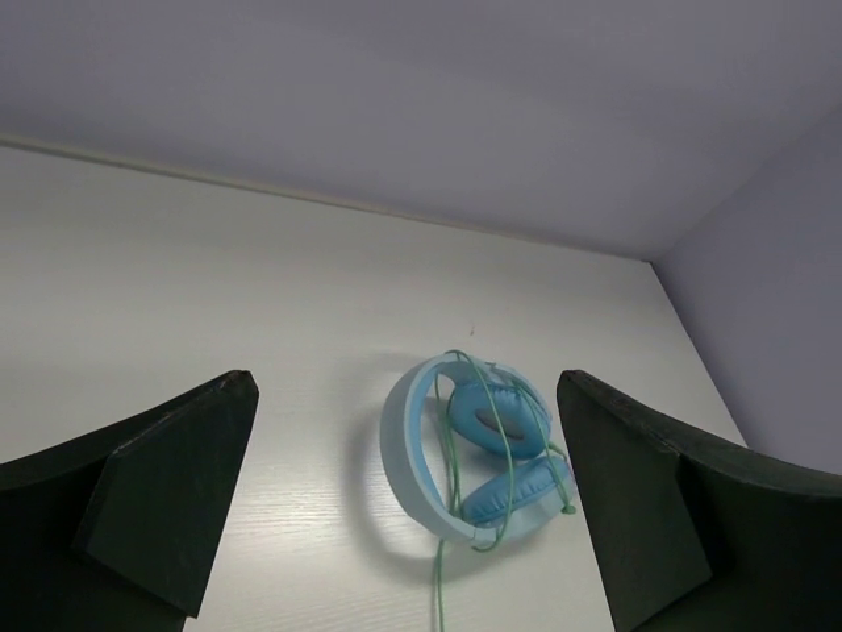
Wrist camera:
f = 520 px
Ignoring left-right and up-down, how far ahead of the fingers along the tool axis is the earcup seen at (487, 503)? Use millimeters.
Approx. 86 millimeters
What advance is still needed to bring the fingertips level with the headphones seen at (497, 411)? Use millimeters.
Approx. 178 millimeters
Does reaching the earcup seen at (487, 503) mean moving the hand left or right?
Right
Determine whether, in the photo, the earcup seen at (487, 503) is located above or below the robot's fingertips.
Below
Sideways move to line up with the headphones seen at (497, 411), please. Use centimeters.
8.1 centimeters to the right
